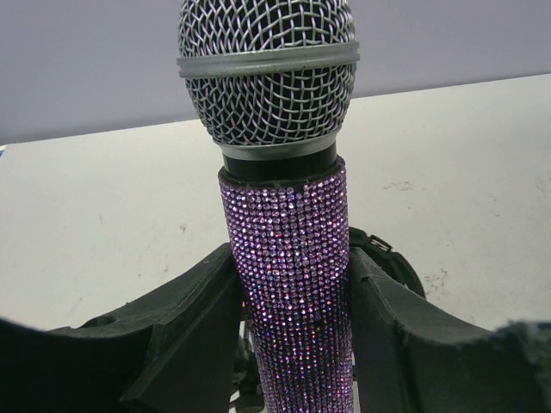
what is distance between the spot at (x=198, y=206) and the spot at (x=268, y=135)
(a) 69 cm
(b) 42 cm
(b) 42 cm
Where along the depth axis is the spot at (x=386, y=30), counting from the camera?
(a) 16 cm
(b) 54 cm
(c) 9 cm
(d) 29 cm
(b) 54 cm
Camera distance of the spot at (x=31, y=95)?
(a) 82 cm
(b) 59 cm
(b) 59 cm
